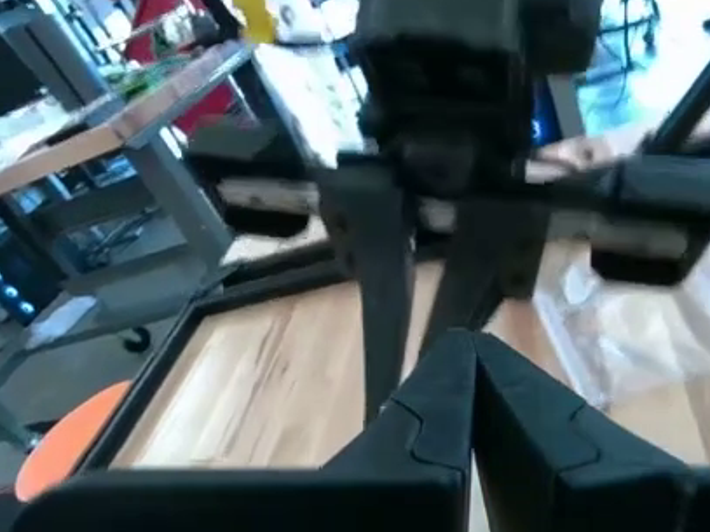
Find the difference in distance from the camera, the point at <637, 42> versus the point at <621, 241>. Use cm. Approximately 264.1 cm
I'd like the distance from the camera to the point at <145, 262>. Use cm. Approximately 229.3 cm
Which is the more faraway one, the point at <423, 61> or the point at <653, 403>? The point at <653, 403>
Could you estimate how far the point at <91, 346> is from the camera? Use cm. Approximately 279.9 cm
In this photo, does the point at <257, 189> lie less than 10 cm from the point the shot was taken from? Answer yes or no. No
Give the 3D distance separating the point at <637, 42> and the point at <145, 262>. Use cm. Approximately 263.9 cm
